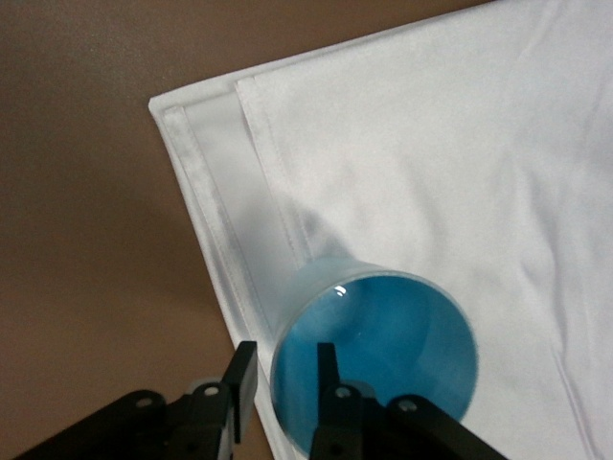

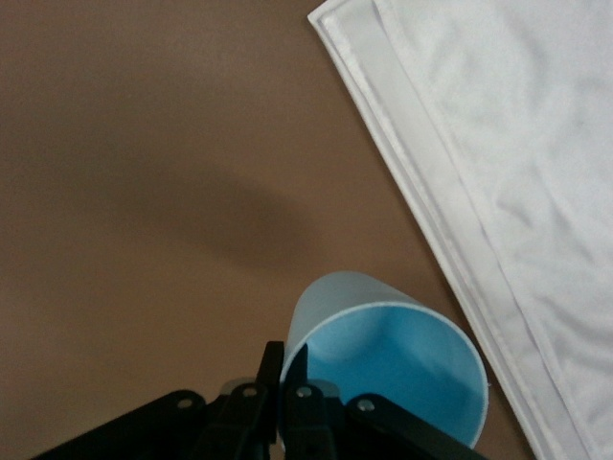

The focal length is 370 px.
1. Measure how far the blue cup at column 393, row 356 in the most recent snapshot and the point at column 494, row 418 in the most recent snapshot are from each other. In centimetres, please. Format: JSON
{"result_cm": 22.2}
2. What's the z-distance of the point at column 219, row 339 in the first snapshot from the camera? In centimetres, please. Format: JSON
{"result_cm": 22.7}
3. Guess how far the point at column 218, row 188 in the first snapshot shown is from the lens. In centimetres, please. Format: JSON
{"result_cm": 21.8}
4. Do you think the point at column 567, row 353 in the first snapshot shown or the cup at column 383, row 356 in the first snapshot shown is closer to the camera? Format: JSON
{"result": "cup at column 383, row 356 in the first snapshot shown"}
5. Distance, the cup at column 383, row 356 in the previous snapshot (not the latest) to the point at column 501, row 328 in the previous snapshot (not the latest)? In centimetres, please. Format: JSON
{"result_cm": 10.4}
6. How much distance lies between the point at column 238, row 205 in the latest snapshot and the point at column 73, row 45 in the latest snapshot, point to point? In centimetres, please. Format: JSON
{"result_cm": 18.8}
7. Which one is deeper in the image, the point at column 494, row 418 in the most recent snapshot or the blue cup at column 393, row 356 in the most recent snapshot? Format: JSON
{"result": "point at column 494, row 418 in the most recent snapshot"}
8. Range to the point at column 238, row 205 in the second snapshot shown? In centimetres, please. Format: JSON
{"result_cm": 31.8}
